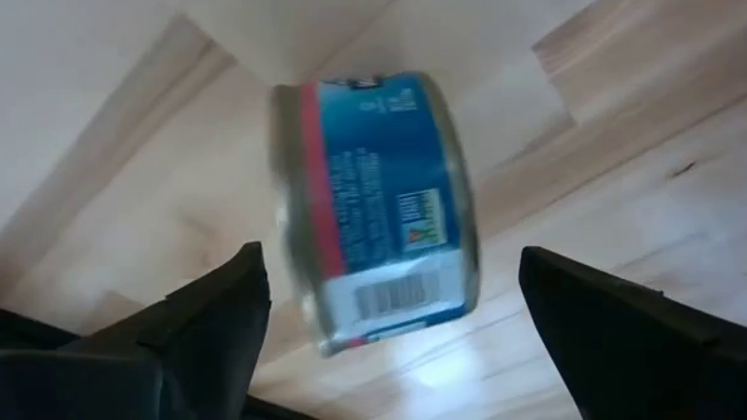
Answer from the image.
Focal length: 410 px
Operator: How far do I need to slide sideways to line up with the blue-label can?
Robot: 0.7 centimeters to the left.
Operator: Seen from my wrist camera, is the blue-label can above or below my line, and how far?
Robot: 2.1 centimeters up.
